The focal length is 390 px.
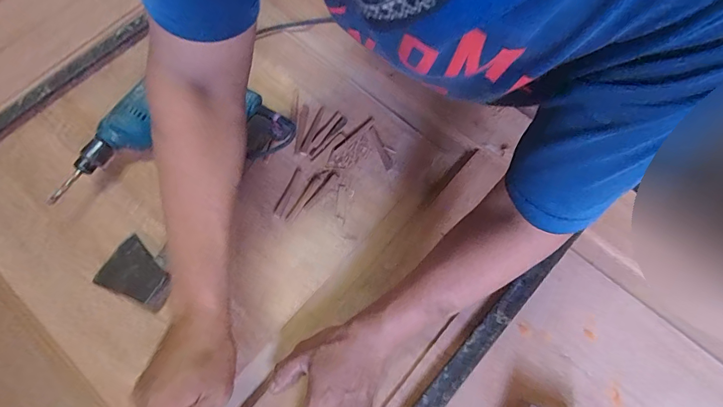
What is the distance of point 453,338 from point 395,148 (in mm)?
291

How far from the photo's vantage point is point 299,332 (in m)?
0.53

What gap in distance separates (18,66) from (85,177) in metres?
0.25

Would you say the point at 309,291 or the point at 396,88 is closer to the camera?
the point at 309,291

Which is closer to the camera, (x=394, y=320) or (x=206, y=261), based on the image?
(x=206, y=261)

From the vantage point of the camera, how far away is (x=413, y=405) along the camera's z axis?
19.50 inches

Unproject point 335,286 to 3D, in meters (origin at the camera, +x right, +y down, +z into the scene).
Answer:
(-0.036, 0.116, 0.550)

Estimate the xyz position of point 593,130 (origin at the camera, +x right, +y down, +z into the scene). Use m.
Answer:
(0.166, -0.052, 0.281)

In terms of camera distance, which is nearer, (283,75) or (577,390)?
(577,390)

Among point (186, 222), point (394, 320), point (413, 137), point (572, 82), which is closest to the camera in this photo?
point (572, 82)

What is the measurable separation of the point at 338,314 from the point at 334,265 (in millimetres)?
68

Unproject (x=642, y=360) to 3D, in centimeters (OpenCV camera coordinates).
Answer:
(37.8, 21.1, 52.8)

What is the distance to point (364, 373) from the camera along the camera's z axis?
0.47 metres

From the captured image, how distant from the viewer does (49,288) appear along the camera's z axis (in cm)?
53.9

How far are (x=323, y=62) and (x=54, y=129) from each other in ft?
1.44

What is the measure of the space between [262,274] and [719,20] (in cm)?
51.6

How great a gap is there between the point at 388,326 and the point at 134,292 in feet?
1.11

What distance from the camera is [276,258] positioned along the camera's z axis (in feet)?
1.85

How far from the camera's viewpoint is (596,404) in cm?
51.3

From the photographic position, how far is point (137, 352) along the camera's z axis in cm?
51.6

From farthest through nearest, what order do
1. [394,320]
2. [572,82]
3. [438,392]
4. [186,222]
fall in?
[438,392] → [394,320] → [186,222] → [572,82]

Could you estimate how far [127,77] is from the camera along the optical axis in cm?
66.2

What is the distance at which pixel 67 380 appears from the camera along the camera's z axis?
0.50 metres
